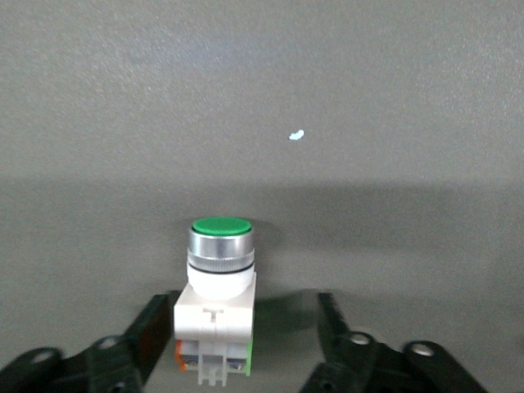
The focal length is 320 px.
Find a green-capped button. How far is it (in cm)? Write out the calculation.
Position in the image: (210, 225)
Endpoints: (192, 226), (250, 226)
Size in pixels = 250 - 192 = 58 px
Real size ≈ 2.4 cm
Depth = focal length * real size / size in pixels = 320 * 2.4 / 58 = 13.2 cm
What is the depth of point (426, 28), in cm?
13.3
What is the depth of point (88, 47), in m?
0.136
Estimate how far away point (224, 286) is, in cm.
12.5
